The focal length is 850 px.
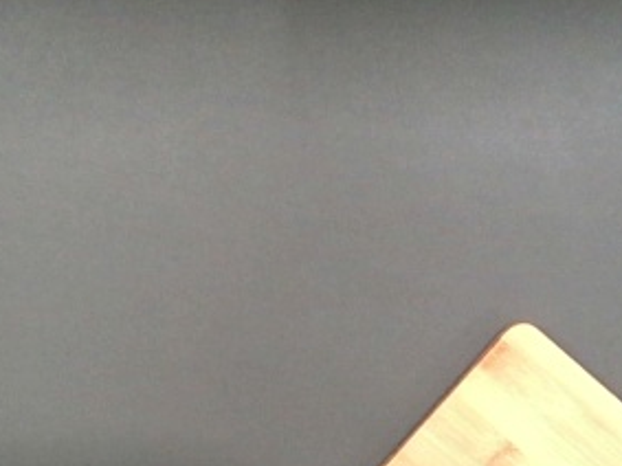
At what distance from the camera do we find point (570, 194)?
540 millimetres

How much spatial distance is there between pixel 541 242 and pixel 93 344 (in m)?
0.30

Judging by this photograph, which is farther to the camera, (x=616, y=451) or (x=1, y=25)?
(x=1, y=25)

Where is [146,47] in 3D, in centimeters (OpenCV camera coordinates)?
(-10.4, -11.5, 55.6)

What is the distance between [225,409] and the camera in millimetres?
555

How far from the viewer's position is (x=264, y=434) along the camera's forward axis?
0.55 m

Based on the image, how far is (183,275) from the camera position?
1.825ft

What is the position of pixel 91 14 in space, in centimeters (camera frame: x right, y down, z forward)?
(-13.9, -13.6, 55.9)

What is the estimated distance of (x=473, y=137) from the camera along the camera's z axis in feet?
1.78

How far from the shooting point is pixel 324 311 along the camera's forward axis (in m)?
0.55

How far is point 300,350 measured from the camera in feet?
1.81

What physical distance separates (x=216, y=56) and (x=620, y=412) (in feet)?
1.12

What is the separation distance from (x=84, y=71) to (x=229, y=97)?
3.72 inches

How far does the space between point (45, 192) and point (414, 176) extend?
0.24m

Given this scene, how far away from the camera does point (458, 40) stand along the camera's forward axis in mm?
545

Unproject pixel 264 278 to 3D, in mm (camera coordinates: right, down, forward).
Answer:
(-30, 30, 553)

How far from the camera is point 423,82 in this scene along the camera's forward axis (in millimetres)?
546

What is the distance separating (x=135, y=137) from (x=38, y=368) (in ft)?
0.55

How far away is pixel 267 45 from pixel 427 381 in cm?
23.6
